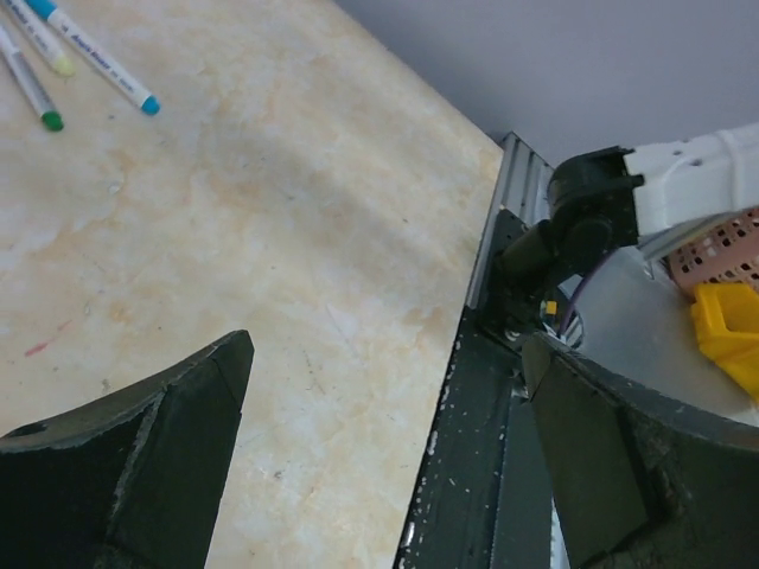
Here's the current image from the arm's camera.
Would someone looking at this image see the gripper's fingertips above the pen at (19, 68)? No.
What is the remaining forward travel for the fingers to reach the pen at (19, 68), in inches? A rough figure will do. 8 inches.
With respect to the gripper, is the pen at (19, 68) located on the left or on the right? Left.
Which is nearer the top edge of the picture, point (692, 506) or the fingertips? The fingertips.
